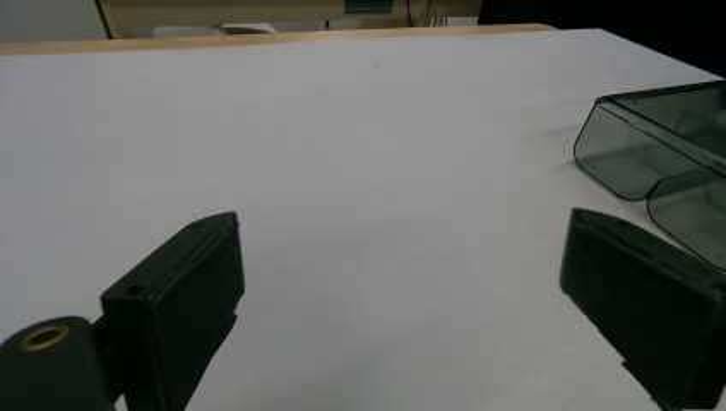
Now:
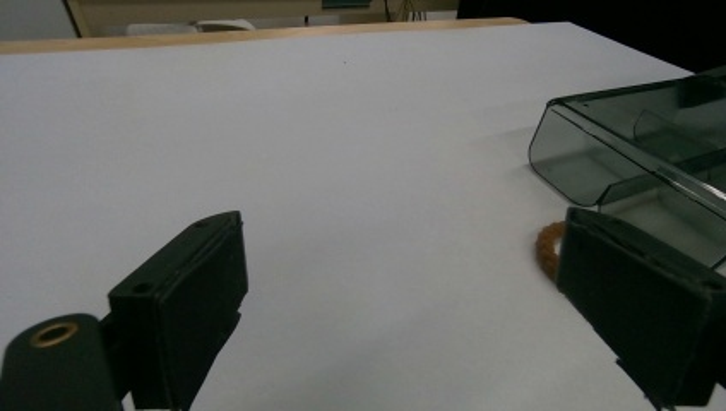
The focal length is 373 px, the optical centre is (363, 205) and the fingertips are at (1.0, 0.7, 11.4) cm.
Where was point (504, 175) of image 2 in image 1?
[546, 171]
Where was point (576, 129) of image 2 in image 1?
[626, 125]
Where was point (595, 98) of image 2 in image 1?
[644, 96]
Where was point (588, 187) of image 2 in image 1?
[636, 182]
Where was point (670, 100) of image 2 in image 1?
[712, 100]
